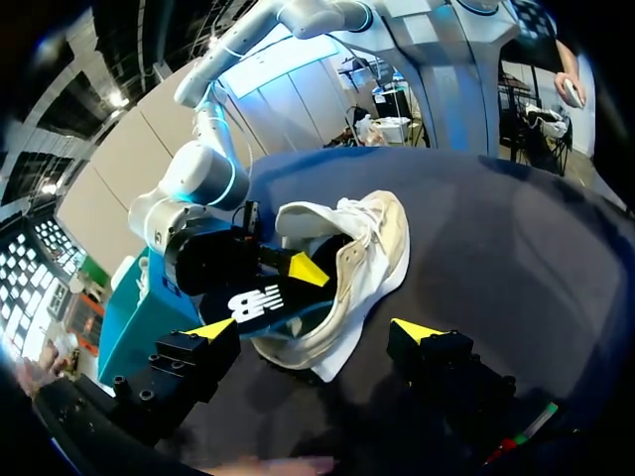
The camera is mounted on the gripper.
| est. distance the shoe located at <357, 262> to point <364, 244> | 2.1 cm |
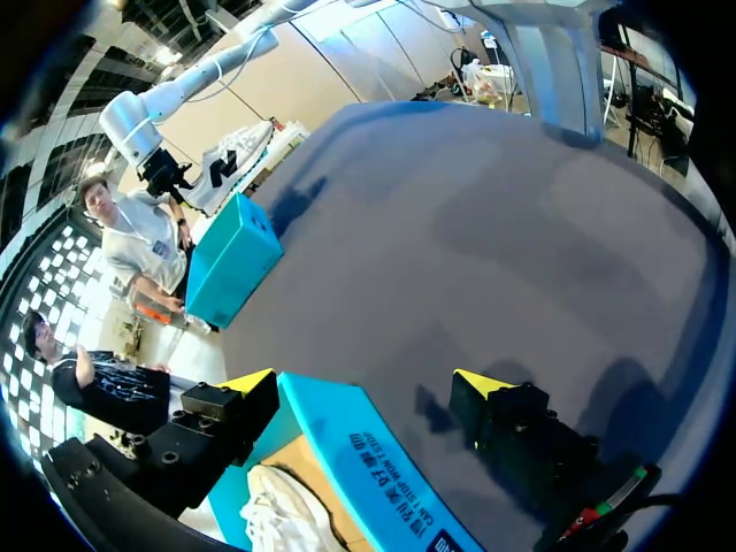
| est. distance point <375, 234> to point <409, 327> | 19.9 cm |
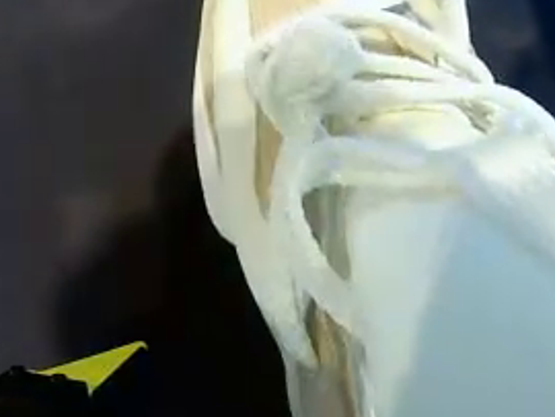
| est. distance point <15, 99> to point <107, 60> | 5.0 cm |
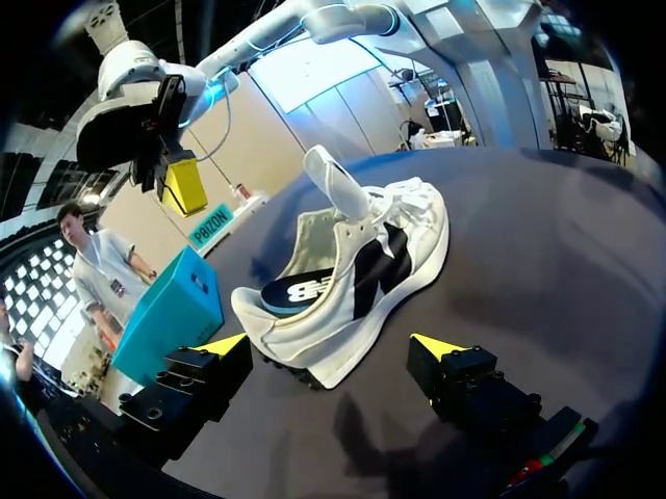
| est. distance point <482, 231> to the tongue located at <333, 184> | 19.9 cm |
